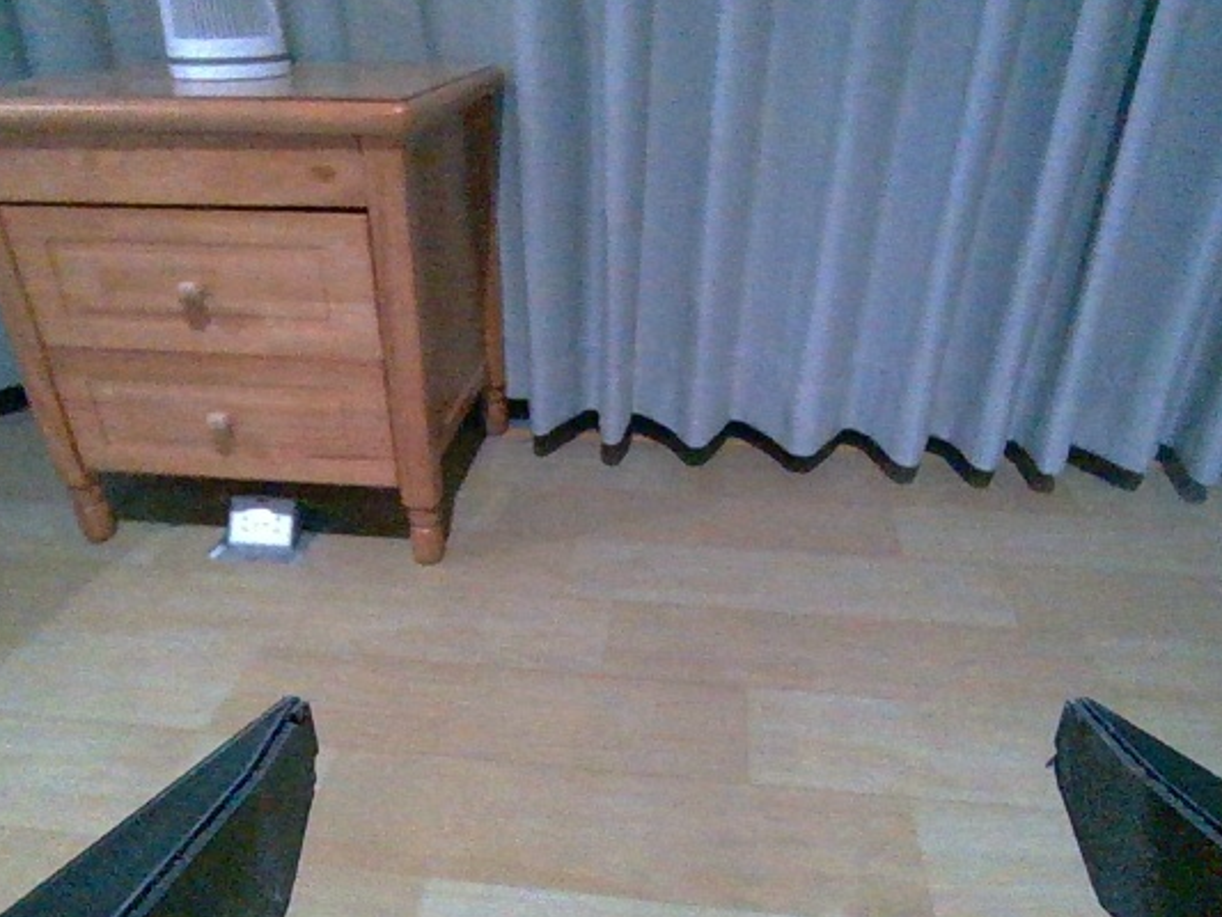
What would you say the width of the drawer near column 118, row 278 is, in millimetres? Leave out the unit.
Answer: 139
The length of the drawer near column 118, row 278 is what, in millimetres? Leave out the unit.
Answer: 359
